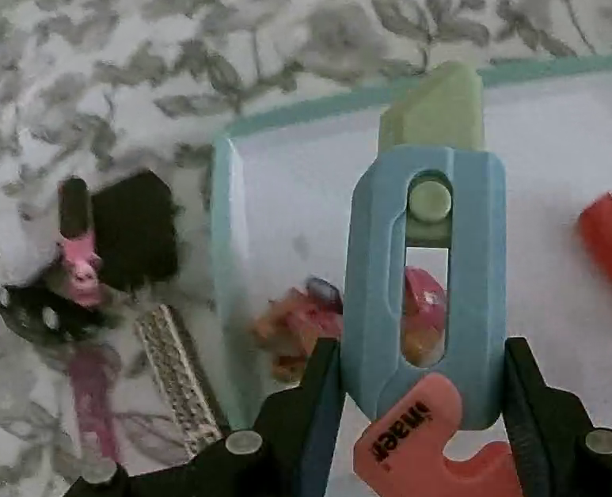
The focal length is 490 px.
the spot at pixel <54, 417> z distance from camera:
237 mm
camera range to the spot at pixel <92, 287>:
234 mm
the spot at pixel <404, 214> camera distance:
115 mm
range to the spot at pixel <563, 434>:
76 mm
Distance (the spot at pixel <92, 287>, the spot at pixel <404, 214>):
182 mm
camera range to the spot at pixel <375, 395>:
107 mm
line length the spot at pixel <584, 392> to the spot at pixel <563, 434>:
133 mm
